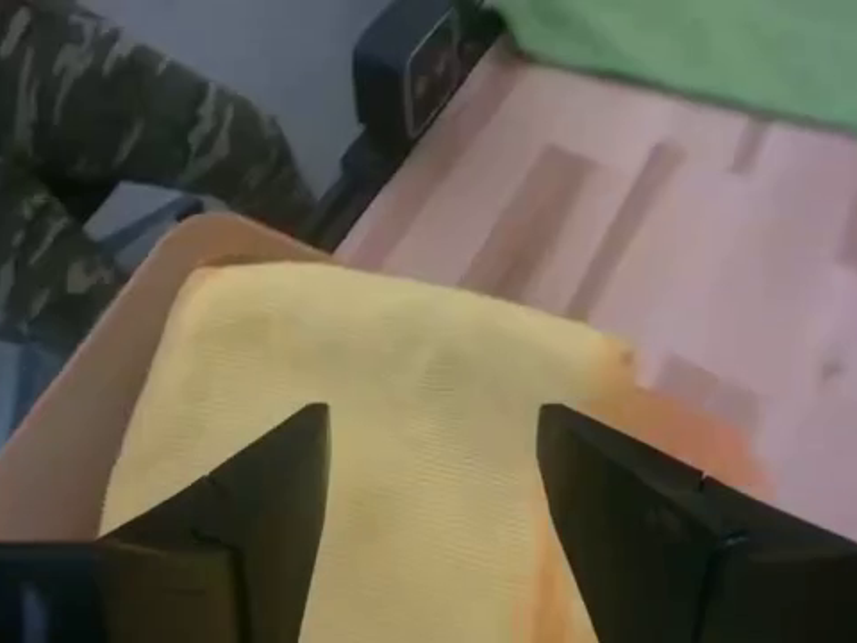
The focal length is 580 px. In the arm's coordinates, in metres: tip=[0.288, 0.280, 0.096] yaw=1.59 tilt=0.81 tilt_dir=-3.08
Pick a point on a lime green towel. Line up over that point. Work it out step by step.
Lime green towel: at (834, 63)
Spot straight below the gripper: (425, 481)
Gap right in the image ≈ 0.211 m
Gap up in the image ≈ 0.211 m
Image right, in the arm's axes = (cos(yaw), sin(yaw)) = (cos(1.59), sin(1.59)) = (-0.019, 1.000)
Image up, in the arm's axes = (-sin(yaw), cos(yaw)) = (-1.000, -0.019)
Move = gap right × image right + gap up × image up = 0.211 × (-0.019, 1.000) + 0.211 × (-1.000, -0.019) = (-0.215, 0.207) m
New position = tip + move = (0.288, 0.280) + (-0.215, 0.207) = (0.073, 0.487) m
Distance to move = √((-0.215)² + 0.207²) = 0.298 m
Lined up to begin with (within 0.02 m)? 0.298 ≥ 0.02, so no
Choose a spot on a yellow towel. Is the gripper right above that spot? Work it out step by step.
Yellow towel: at (434, 363)
Spot straight below the gripper: (425, 481)
Gap right in the image ≈ 0.003 m
Gap up in the image ≈ 0.028 m
Image right, in the arm's axes = (cos(yaw), sin(yaw)) = (cos(1.59), sin(1.59)) = (-0.019, 1.000)
Image up, in the arm's axes = (-sin(yaw), cos(yaw)) = (-1.000, -0.019)
Move = gap right × image right + gap up × image up = 0.003 × (-0.019, 1.000) + 0.028 × (-1.000, -0.019) = (-0.028, 0.002) m
New position = tip + move = (0.288, 0.280) + (-0.028, 0.002) = (0.260, 0.282) m
Distance to move = √((-0.028)² + 0.002²) = 0.028 m
Lined up (within 0.02 m)? 0.028 ≥ 0.02, so no
